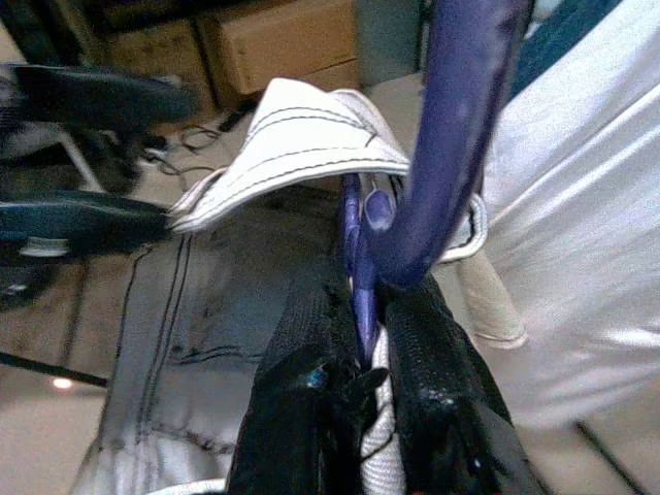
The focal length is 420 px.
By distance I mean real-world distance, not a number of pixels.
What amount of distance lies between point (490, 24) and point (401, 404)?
54mm

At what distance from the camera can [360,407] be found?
0.206ft

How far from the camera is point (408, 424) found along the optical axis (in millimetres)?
59

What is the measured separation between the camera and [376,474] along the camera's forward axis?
6.2cm

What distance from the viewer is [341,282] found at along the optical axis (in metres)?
0.077

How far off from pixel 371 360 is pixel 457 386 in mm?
16

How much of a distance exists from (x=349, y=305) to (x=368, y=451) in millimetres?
23

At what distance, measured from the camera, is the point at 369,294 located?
75 millimetres

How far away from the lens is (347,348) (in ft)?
0.215

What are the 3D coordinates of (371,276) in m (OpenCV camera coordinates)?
(0.008, 0.006, 0.076)

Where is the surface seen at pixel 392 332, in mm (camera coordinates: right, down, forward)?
(11, 15, 68)

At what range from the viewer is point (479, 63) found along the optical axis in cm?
6.0

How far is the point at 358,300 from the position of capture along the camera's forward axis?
7.5 cm

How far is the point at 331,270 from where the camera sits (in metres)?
0.081

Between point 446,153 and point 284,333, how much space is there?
0.038 metres

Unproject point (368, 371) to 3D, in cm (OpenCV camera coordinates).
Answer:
(0.7, 2.1, 6.7)

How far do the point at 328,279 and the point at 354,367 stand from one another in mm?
18
